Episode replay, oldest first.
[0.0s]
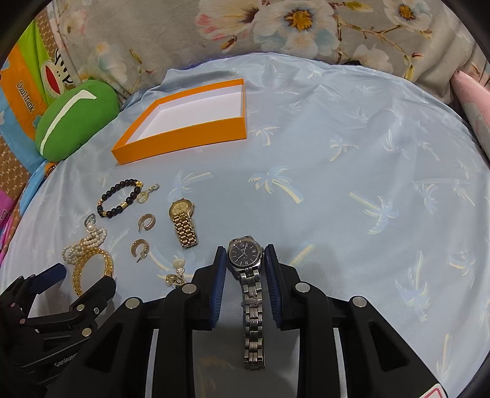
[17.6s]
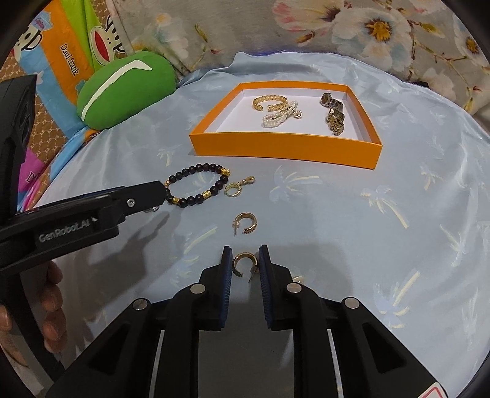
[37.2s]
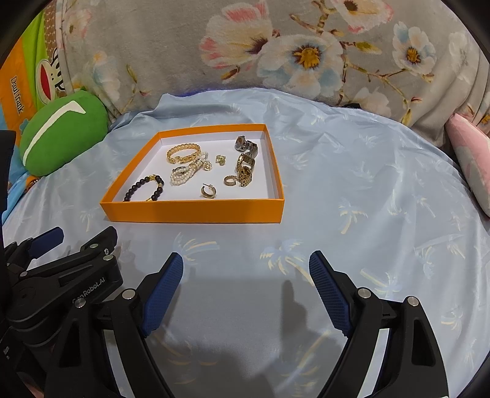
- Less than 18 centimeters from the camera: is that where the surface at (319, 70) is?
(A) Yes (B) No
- (B) No
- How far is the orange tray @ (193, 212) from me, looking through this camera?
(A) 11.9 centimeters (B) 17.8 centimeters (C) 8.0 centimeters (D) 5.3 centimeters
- (B) 17.8 centimeters
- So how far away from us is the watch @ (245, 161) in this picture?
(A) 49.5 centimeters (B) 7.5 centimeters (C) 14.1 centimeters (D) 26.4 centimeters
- (D) 26.4 centimeters
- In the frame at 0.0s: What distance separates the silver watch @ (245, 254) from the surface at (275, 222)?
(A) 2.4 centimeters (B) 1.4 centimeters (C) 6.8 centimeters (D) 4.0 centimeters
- (D) 4.0 centimeters
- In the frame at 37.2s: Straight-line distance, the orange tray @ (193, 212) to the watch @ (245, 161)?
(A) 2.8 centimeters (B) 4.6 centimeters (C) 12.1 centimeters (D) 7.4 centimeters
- (C) 12.1 centimeters
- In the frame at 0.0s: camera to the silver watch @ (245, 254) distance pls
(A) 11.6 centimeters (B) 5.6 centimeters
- (A) 11.6 centimeters
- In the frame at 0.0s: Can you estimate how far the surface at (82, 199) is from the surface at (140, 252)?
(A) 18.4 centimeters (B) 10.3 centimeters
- (A) 18.4 centimeters
